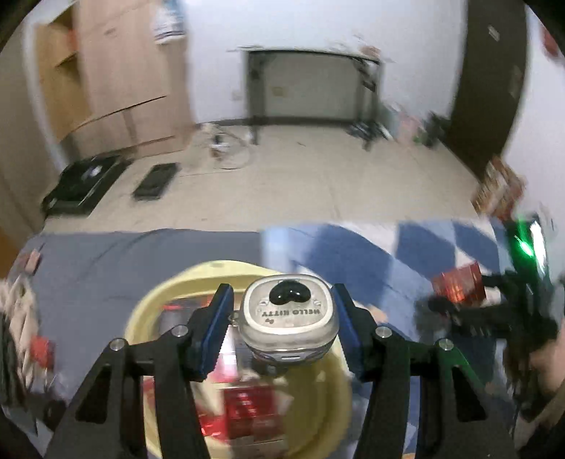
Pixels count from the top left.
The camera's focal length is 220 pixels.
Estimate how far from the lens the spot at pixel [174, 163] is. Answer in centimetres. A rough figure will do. 128 centimetres
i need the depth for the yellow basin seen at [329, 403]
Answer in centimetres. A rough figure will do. 17 centimetres
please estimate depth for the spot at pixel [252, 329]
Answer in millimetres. 97 millimetres
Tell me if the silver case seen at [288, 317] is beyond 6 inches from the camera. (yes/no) No
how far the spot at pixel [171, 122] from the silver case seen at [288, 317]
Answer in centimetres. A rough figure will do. 165 centimetres
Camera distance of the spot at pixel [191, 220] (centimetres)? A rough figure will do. 99 centimetres
